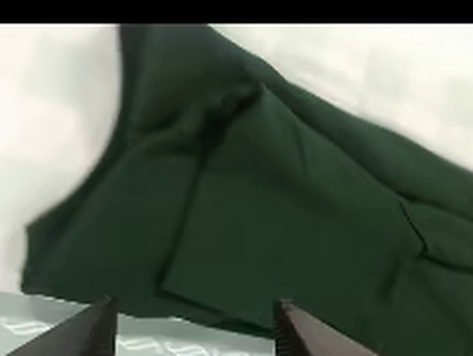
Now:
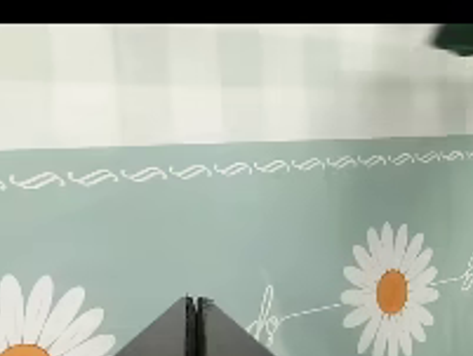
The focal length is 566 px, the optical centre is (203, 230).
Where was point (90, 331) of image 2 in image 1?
out of view
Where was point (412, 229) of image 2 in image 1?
out of view
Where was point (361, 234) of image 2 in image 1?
out of view
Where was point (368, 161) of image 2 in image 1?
out of view
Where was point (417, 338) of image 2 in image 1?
out of view
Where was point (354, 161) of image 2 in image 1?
out of view
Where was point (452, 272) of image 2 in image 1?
out of view
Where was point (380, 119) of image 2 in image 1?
out of view
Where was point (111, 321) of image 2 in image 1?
out of view
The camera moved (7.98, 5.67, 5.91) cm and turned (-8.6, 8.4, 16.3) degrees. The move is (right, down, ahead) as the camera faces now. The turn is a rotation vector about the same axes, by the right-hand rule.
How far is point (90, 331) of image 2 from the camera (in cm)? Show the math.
Same point in image 1: out of view, so can't triangulate
Estimated depth ~ 35.2 cm
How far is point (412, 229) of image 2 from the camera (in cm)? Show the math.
Same point in image 1: out of view, so can't triangulate
Estimated depth ~ 49.8 cm
